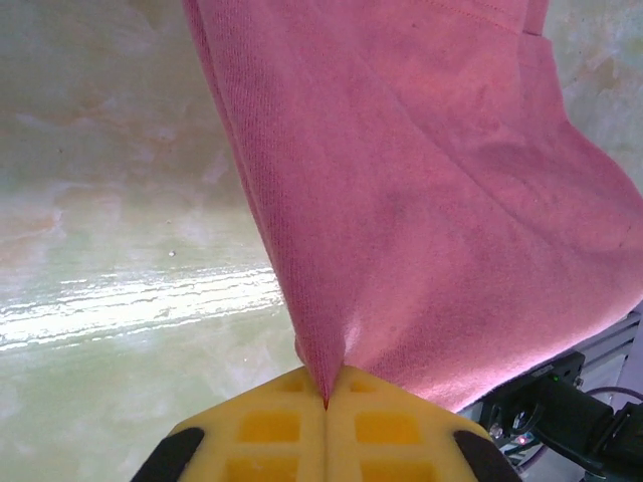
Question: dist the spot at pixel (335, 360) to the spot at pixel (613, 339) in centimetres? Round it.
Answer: 64

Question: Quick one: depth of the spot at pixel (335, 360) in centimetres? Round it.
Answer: 9

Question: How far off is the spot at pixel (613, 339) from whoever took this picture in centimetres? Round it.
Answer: 56

